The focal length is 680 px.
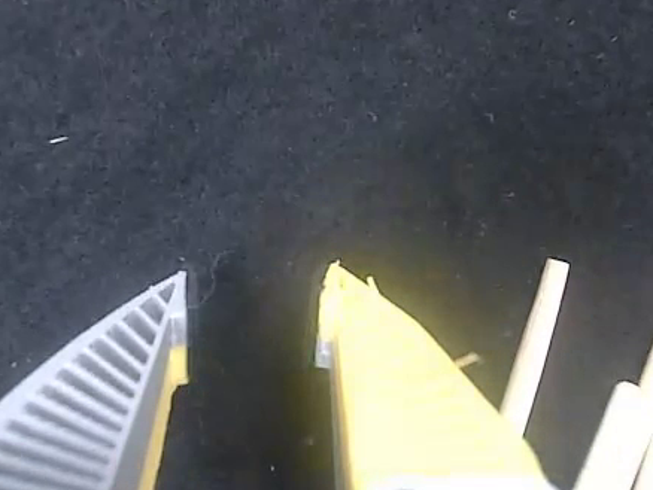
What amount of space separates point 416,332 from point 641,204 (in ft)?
0.238

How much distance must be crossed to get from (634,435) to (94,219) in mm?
127

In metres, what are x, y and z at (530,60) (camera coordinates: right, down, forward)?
(0.042, -0.039, 0.143)

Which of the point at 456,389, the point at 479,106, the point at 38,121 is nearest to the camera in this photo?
the point at 456,389

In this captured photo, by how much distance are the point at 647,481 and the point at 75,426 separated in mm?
133

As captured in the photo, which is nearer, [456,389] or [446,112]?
[456,389]

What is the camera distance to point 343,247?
0.139m

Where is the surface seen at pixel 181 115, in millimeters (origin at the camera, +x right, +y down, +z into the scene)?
(-28, -25, 128)

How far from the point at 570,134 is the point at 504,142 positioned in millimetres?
15

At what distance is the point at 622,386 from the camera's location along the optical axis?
0.160 metres

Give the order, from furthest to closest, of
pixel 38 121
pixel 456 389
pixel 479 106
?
1. pixel 479 106
2. pixel 38 121
3. pixel 456 389

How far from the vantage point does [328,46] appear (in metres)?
0.133

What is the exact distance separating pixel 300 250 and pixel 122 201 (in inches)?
1.43

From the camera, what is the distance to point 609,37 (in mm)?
147

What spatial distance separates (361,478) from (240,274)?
2.41 inches

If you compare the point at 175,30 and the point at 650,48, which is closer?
the point at 175,30

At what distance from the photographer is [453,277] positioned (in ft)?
0.479

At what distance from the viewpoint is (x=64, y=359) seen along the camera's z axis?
0.098m

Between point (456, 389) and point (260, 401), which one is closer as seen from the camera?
point (456, 389)

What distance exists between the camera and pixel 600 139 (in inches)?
5.91

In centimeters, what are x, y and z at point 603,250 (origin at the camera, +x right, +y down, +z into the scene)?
(6.0, 0.1, 15.4)

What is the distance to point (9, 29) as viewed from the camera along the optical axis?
4.64 inches

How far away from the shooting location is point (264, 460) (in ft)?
0.464
